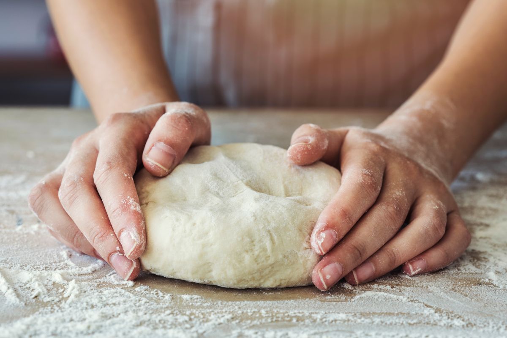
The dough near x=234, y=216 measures 145 mm across.
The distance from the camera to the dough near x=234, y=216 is 593 mm.
